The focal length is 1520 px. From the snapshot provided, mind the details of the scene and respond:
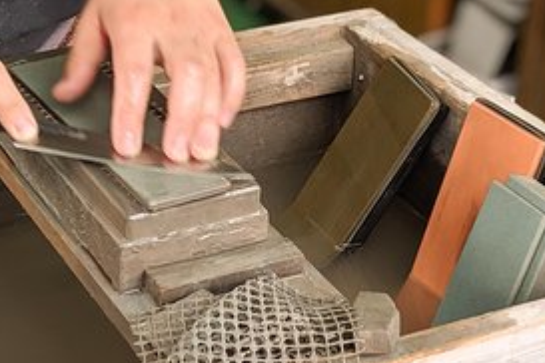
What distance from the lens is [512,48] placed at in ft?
9.74

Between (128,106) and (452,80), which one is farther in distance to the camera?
(452,80)

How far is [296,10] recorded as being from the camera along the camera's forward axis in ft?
11.3

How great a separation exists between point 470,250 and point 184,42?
24 cm

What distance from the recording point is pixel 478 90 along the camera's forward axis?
3.93ft

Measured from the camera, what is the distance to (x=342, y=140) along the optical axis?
122 centimetres

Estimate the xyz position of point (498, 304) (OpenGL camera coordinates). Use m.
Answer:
(0.15, -0.08, -1.03)

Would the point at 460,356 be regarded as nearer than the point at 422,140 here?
Yes

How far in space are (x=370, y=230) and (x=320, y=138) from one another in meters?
0.16

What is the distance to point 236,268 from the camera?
934 millimetres

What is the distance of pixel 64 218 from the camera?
99cm

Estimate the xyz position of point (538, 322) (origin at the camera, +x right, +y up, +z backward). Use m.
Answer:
(0.16, -0.08, -0.93)

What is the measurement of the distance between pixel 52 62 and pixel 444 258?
0.32 m

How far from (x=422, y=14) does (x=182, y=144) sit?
2.16 meters

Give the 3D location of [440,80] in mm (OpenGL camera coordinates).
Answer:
(132, 80, -1216)

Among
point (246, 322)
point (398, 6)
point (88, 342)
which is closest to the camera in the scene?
point (246, 322)

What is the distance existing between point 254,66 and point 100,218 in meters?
0.35

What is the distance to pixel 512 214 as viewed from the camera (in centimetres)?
102

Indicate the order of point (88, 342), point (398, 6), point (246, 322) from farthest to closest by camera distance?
point (398, 6)
point (88, 342)
point (246, 322)

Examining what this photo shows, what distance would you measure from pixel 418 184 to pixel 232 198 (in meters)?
0.33

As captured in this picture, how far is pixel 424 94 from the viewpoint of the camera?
3.81 ft

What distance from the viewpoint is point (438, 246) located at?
3.67 feet
